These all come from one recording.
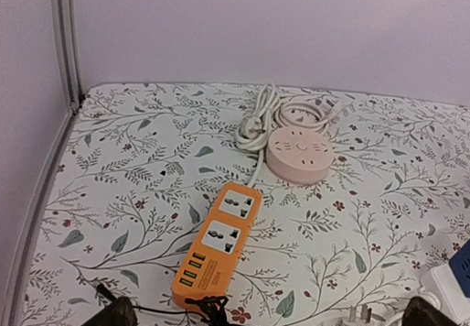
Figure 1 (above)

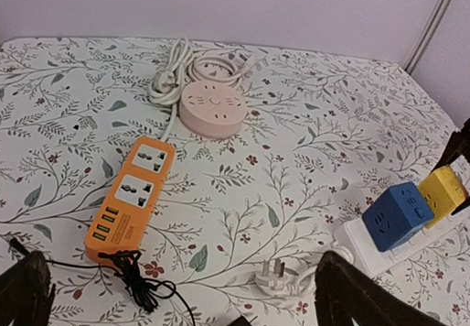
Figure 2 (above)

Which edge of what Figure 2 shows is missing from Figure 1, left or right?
right
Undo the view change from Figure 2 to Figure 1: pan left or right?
right
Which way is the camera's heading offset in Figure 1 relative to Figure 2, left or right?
left
